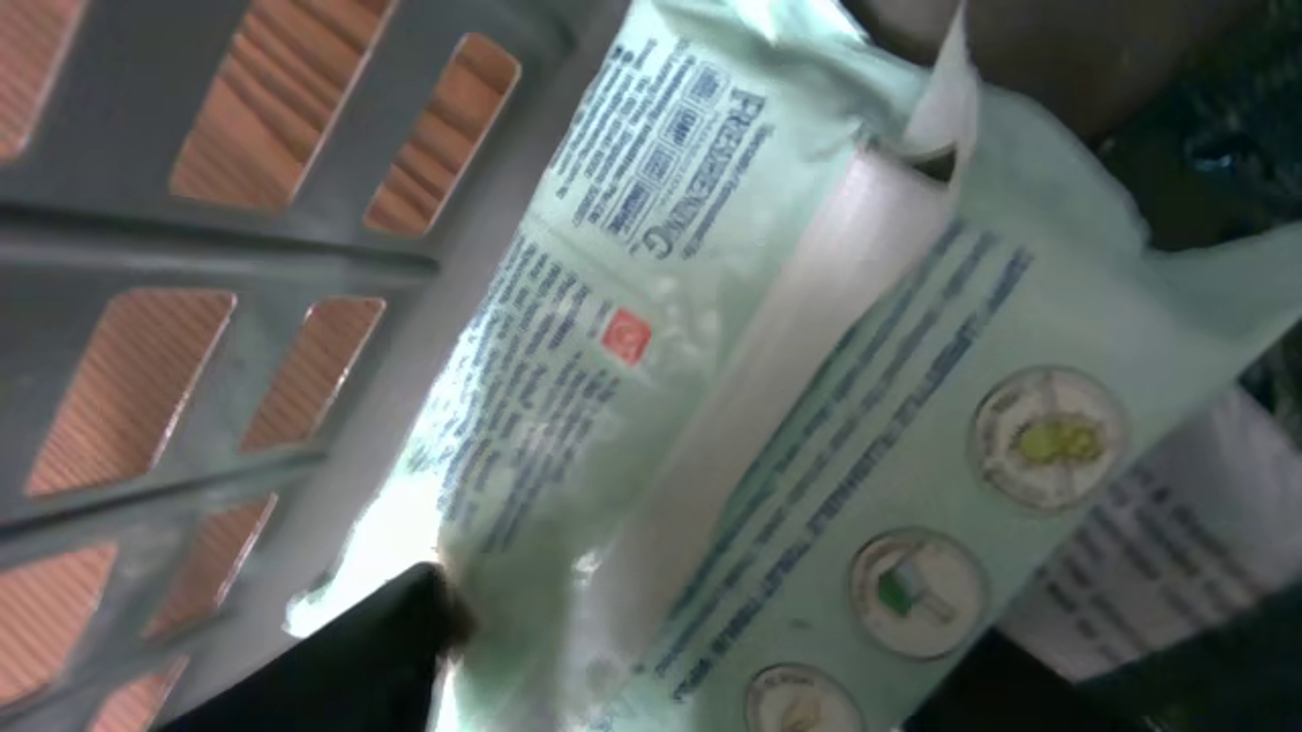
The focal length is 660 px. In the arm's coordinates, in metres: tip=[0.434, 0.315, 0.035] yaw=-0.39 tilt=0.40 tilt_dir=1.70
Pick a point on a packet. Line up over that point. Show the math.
Packet: pixel (706, 596)
Where the gripper would land: (650, 601)
Error right in the image: about 0.011 m
Error up in the image: about 0.011 m
Image right, in the arm's axes = (cos(yaw), sin(yaw)) = (cos(-0.39), sin(-0.39)) = (0.925, -0.380)
Image up, in the arm's axes = (-sin(yaw), cos(yaw)) = (0.380, 0.925)
Move = error right * image right + error up * image up = 0.011 * (0.925, -0.380) + 0.011 * (0.380, 0.925) = (0.014, 0.006) m
Goal = tip + move = (0.434, 0.315) + (0.014, 0.006) = (0.448, 0.321) m
Length of the move = sqrt(0.014^2 + 0.006^2) = 0.015 m
Lined up already (within 0.02 m)? 0.015 < 0.02, so yes
